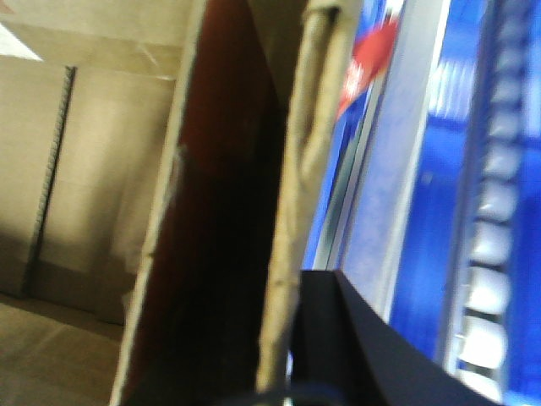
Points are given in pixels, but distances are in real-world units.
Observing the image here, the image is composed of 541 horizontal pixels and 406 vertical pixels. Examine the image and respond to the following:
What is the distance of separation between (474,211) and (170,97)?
0.260 m

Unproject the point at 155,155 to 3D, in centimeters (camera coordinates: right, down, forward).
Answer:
(-7.9, -2.3, 28.6)

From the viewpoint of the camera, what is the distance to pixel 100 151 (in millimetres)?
292

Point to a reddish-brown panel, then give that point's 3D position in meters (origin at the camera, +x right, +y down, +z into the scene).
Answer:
(212, 212), at (-0.018, 0.008, 0.132)

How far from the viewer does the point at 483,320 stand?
0.318 meters

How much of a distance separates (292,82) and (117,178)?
182 millimetres

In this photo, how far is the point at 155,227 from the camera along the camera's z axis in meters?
0.090

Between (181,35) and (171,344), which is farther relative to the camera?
(181,35)

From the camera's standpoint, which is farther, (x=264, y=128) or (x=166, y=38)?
(x=166, y=38)

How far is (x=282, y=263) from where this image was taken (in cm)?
7.0

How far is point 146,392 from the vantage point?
69mm

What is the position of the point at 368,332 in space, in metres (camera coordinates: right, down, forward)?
(0.018, 0.027, 0.078)

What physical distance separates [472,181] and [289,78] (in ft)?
0.893

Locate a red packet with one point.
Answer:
(368, 63)

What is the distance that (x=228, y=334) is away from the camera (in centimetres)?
7.8

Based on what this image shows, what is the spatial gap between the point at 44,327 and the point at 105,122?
138mm

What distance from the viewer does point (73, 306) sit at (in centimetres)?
28.7

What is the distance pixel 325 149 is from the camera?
0.233 feet

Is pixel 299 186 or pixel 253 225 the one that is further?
pixel 253 225
